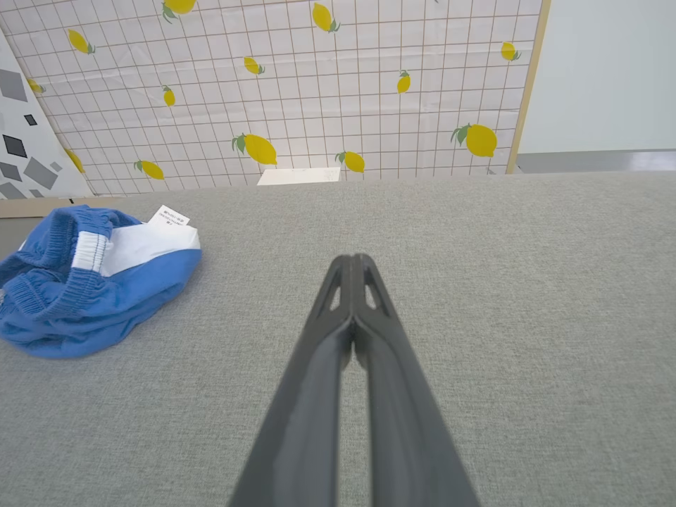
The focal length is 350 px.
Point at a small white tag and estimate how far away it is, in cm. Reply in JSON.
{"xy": [166, 217], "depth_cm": 30.9}
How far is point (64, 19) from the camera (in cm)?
78.0
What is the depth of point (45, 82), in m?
0.876
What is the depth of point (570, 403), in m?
0.199
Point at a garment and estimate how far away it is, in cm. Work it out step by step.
Location: (101, 266)
Edges: (13, 343), (147, 223)
Size in pixels = √((147 − 13)² + (343 − 223)²) = 180 px
Actual size ≈ 13.5 cm
Depth = focal length × actual size ÷ size in pixels = 350 × 13.5 ÷ 180 = 26.2 cm
